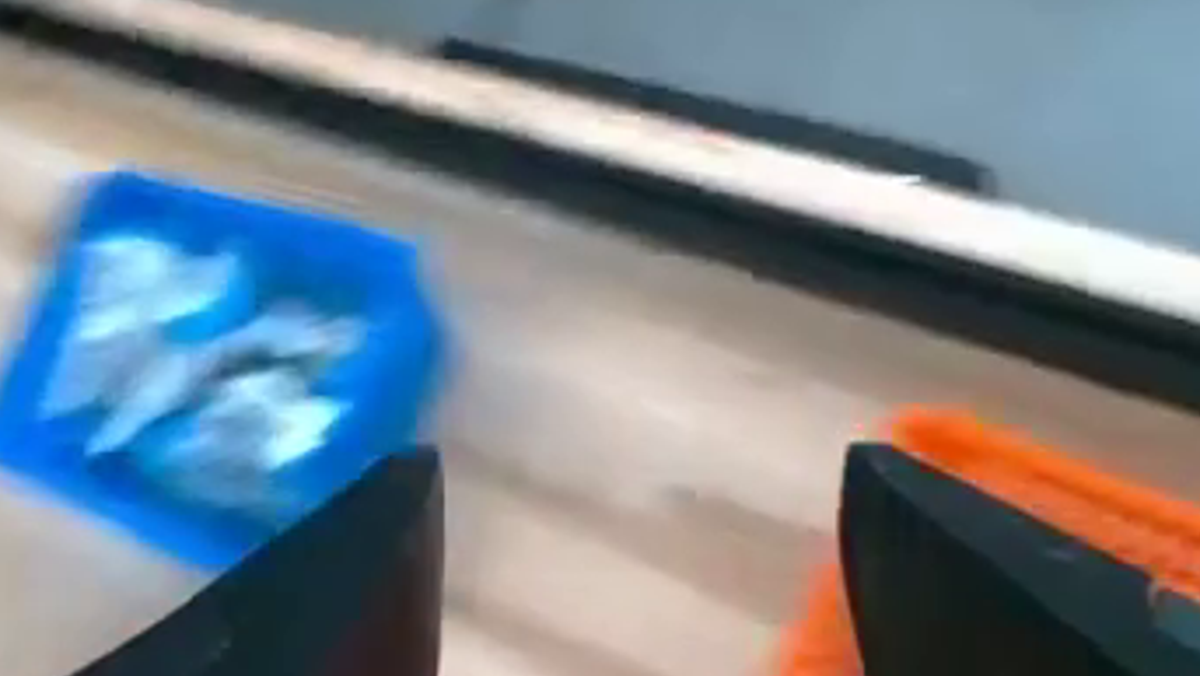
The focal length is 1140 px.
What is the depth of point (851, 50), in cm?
135.4
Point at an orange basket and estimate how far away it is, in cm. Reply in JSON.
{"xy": [1159, 530], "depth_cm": 25.0}
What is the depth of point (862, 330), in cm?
34.4
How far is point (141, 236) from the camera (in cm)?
41.4
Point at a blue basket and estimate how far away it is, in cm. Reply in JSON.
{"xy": [208, 362], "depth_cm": 38.2}
